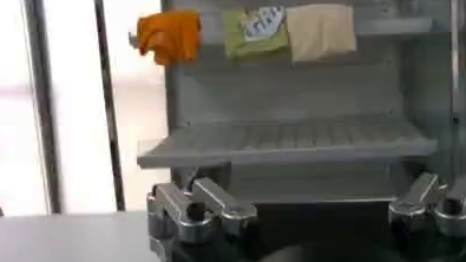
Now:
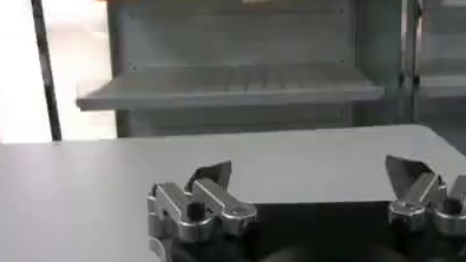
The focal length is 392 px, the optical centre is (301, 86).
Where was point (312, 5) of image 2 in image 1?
[358, 58]
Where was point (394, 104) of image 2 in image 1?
[449, 156]
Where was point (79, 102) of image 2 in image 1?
[139, 160]
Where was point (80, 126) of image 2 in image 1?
[138, 179]
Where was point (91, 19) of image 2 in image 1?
[150, 77]
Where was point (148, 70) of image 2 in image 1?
[201, 125]
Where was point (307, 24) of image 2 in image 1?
[354, 77]
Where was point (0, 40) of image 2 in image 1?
[70, 99]
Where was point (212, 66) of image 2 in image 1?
[263, 121]
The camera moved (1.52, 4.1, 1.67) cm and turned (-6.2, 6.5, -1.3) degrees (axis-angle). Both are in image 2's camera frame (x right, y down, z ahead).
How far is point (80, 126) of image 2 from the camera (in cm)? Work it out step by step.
Match in image 1: (138, 179)
Lens distortion: small
Corrected for the turn = (138, 179) rotated by (6.2, -6.5, 1.3) degrees = (85, 135)
Parallax in y = 135 - 126 = 9 px, too small to triangulate
Estimated depth: about 172.0 cm
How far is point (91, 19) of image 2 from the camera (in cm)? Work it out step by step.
Match in image 1: (150, 77)
Lens distortion: small
Corrected for the turn = (150, 77) rotated by (6.2, -6.5, 1.3) degrees = (95, 28)
Parallax in y = 28 - 19 = 9 px, too small to triangulate
Estimated depth: about 162.5 cm
